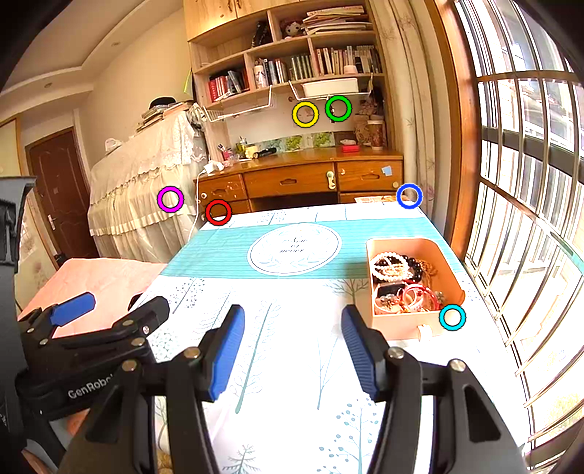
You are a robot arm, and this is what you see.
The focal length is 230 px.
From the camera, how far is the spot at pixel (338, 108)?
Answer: 127.8 cm
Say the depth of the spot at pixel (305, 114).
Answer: 135.6 cm
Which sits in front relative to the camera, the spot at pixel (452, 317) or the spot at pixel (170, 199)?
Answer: the spot at pixel (452, 317)
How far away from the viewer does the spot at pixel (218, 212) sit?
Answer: 130.5 cm
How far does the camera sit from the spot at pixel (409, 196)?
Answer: 98.1 cm
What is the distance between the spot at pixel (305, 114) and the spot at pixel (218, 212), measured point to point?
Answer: 91.2 cm
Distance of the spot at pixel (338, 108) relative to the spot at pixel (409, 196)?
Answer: 81.1 cm
